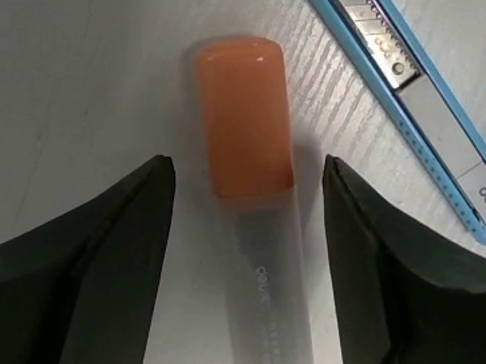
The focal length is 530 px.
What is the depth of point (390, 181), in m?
0.162
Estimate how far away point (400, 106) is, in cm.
15.0
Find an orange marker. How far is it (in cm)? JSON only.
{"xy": [240, 70], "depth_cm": 13.4}
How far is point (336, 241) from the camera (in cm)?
12.2
